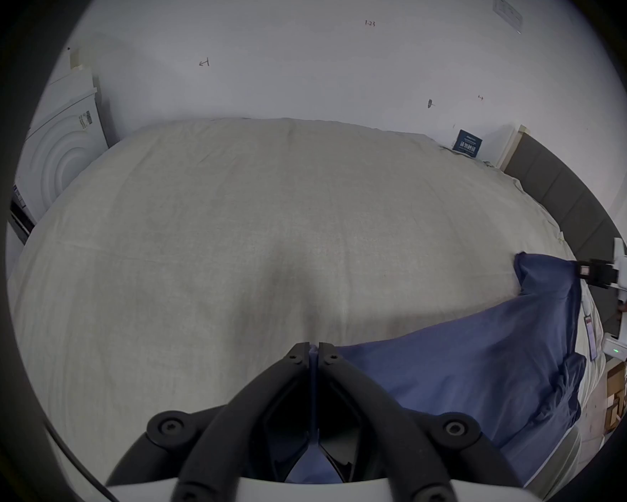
From the camera, how far is the spot at [220, 221]? In inches, please. A rough figure will do.
The camera is 11 inches from the spot at [220, 221].
Let me know the depth of the spot at [321, 258]. In inches, please. A rough figure will do.
Roughly 10 inches from the viewpoint.
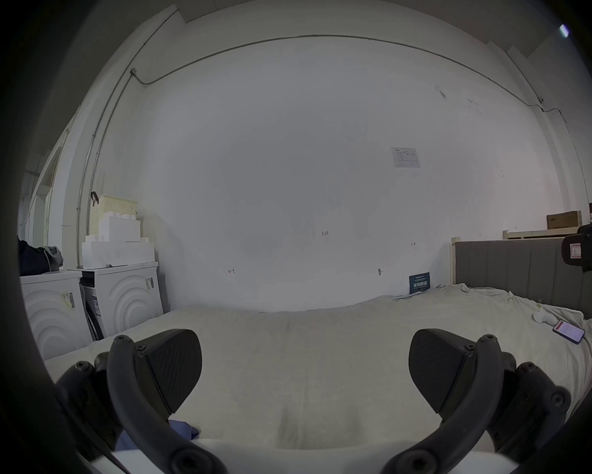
From the camera, how far is the spot at [216, 114]? In inches, please. A rough figure will do.
The camera is 51 inches from the spot at [216, 114].
Let me know the depth of the spot at [250, 282]. In inches, please. A rough figure will do.
Roughly 48 inches from the viewpoint.
